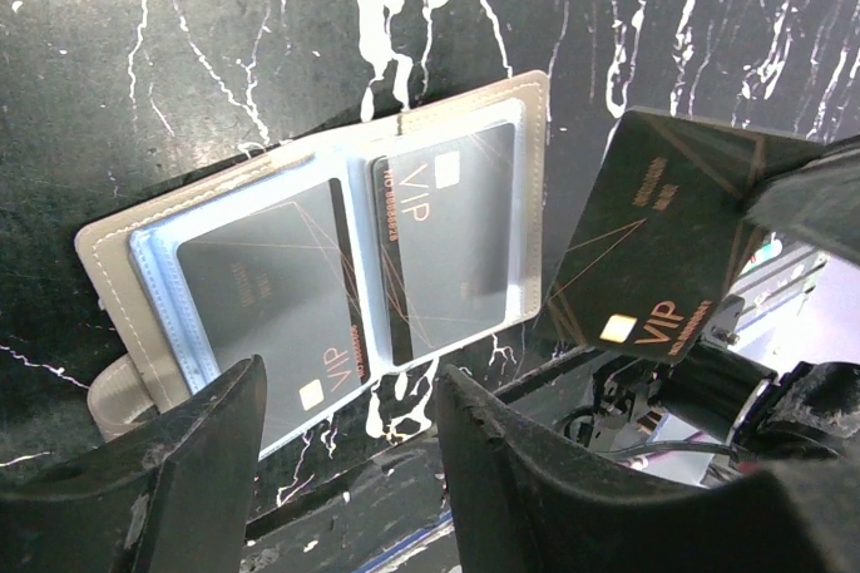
> Between the dark card at column 665, row 243 and the black credit card at column 444, row 182, which would max() with key set to pixel x return, the black credit card at column 444, row 182 or the dark card at column 665, row 243?
The dark card.
> From the camera, which is not to the right of the other, the black credit card at column 444, row 182 or the dark card at column 665, row 243?
The black credit card.
